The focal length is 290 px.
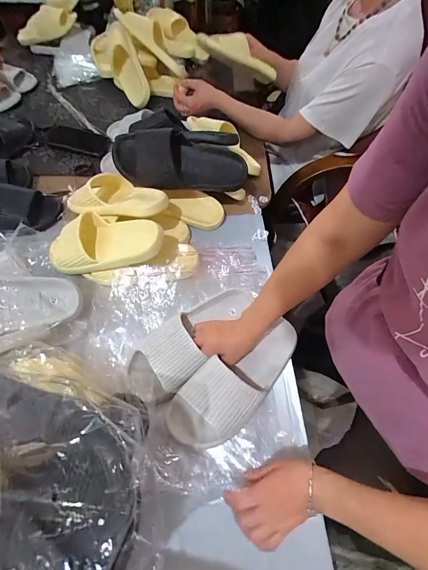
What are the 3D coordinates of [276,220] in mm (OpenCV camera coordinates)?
(257, -264, 1203)

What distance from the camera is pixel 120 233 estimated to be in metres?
0.568

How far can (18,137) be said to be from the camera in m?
0.841

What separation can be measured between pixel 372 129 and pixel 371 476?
93.5cm

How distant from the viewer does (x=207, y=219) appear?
2.241 ft

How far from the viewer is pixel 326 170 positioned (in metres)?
0.924

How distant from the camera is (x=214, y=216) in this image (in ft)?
2.243

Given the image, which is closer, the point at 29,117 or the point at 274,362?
the point at 274,362

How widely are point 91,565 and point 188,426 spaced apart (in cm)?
22.9

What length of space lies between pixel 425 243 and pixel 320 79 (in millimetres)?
838

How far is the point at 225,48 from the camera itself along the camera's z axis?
0.901 m

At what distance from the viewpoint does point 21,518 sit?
265 mm

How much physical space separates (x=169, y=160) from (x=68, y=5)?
1.188 meters

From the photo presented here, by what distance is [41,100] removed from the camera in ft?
3.160

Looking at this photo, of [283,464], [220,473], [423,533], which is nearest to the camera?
[423,533]

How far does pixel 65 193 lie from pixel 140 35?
653mm

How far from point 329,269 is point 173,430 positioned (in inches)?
13.22

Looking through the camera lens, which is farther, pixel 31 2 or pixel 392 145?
pixel 31 2

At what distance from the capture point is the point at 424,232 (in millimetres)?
227

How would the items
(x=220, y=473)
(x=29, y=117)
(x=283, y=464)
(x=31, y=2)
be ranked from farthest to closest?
(x=31, y=2) > (x=29, y=117) > (x=220, y=473) > (x=283, y=464)

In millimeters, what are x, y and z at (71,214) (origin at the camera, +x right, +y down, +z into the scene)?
(-333, -165, 690)

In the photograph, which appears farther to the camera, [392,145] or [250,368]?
[250,368]

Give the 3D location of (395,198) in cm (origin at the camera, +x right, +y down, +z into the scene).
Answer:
(16.5, -7.8, 26.8)
